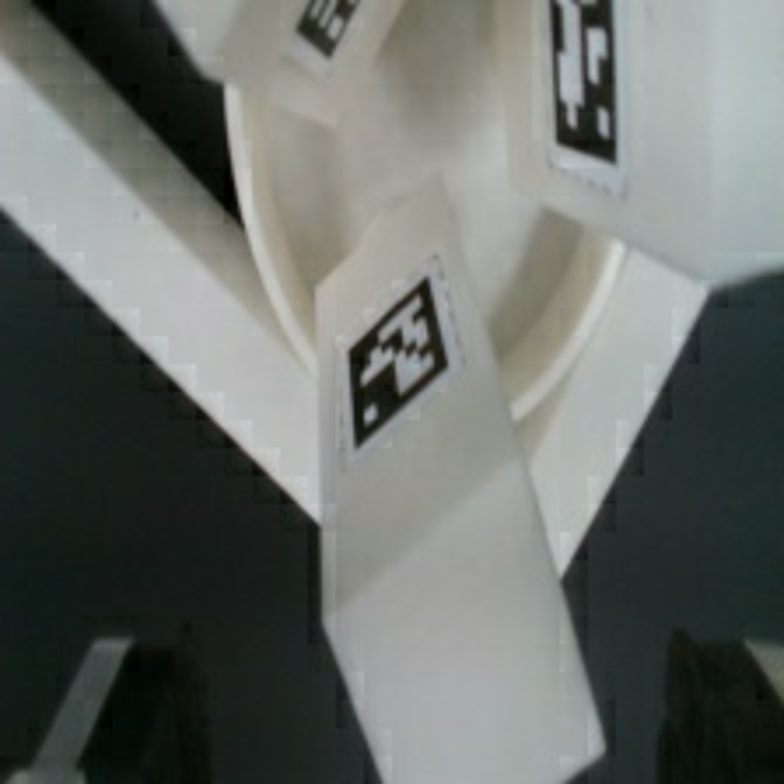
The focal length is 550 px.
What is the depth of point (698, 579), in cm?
19.6
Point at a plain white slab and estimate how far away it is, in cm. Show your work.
Pixel: (446, 617)
Edge pixels: (322, 531), (527, 474)
Span in the image = √((527 - 322)² + (531 - 474)²) = 213 px
Real span ≈ 3.7 cm
Distance from the camera = focal length · real span / span in the image = 550 · 3.7 / 213 = 9.6 cm
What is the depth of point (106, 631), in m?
0.200
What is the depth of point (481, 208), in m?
0.161
